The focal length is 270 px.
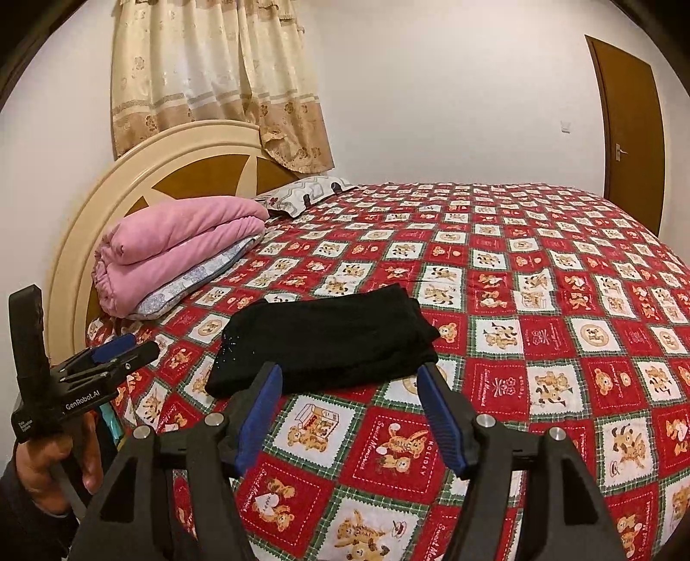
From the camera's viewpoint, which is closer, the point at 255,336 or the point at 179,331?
the point at 255,336

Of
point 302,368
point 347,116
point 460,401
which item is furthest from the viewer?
point 347,116

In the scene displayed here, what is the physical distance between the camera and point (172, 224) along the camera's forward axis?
54.1cm

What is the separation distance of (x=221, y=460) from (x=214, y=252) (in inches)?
28.10

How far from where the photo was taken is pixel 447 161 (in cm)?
188.5

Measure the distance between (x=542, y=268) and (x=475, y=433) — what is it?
53.0 centimetres

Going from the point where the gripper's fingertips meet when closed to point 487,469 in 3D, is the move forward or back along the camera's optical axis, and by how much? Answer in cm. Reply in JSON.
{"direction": "back", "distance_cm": 7.8}

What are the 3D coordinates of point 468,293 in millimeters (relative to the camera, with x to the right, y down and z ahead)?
(211, -5, 428)

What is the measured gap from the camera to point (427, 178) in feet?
6.623

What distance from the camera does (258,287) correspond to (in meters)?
0.560

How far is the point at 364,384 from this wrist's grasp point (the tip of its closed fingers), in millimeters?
182

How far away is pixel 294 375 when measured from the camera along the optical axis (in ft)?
0.952

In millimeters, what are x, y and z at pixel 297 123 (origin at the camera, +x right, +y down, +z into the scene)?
(-320, -1101, 1405)

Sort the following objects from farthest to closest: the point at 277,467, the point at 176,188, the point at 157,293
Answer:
1. the point at 176,188
2. the point at 157,293
3. the point at 277,467

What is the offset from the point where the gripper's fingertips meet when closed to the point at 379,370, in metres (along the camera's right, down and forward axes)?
(0.035, 0.045, 0.158)

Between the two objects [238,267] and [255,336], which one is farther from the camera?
[238,267]

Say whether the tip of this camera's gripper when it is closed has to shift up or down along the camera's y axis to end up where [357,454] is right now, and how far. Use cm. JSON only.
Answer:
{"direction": "down", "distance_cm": 11.9}

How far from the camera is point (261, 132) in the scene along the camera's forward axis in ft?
3.913

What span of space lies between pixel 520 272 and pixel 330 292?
1.270 ft

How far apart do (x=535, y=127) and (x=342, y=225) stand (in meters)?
2.026

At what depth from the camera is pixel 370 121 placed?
189.8 cm

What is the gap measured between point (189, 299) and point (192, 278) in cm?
5.4

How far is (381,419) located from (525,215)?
2.695 ft

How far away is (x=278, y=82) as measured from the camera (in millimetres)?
1236

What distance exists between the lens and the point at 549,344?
0.289 meters

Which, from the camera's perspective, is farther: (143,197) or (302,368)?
(143,197)

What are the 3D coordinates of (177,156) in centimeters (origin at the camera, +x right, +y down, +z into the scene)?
(-69.5, -57.4, 80.1)
